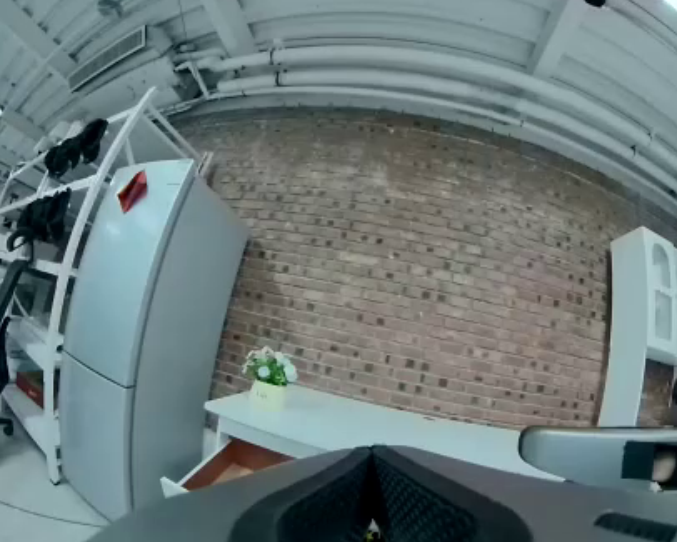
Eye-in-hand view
the open drawer at (227, 466) z-depth ... 628 mm
measured distance the open drawer at (227, 466) to the surface at (529, 307) ... 1521 mm
farther from lens, the surface at (492, 232) or the surface at (427, 119) ... The surface at (427, 119)
